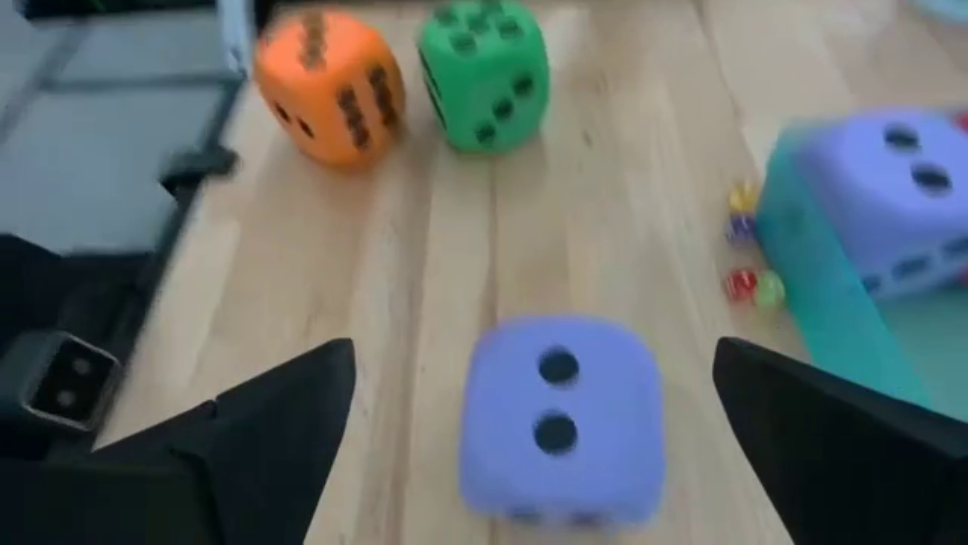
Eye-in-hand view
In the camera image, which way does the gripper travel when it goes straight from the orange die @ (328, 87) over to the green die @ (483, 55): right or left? right
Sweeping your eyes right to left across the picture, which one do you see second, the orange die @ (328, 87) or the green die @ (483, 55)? the orange die
